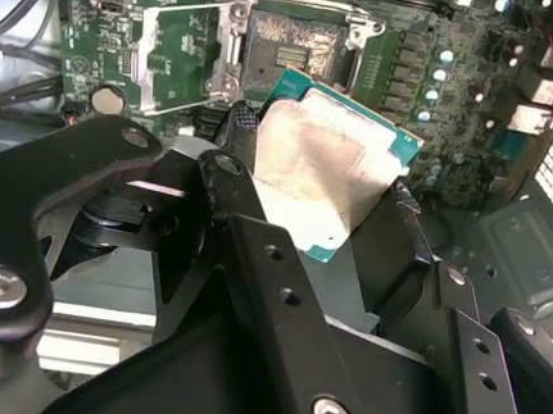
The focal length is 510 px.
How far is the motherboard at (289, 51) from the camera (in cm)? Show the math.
Real size ≈ 29.4 cm
Edges: (64, 51), (547, 51)
Size in the image = 547 - 64 = 483 px
Depth = focal length * real size / size in the image = 510 * 29.4 / 483 = 31.0 cm
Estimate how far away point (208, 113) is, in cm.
33.7
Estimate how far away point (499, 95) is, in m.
0.327
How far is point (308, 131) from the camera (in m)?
0.136
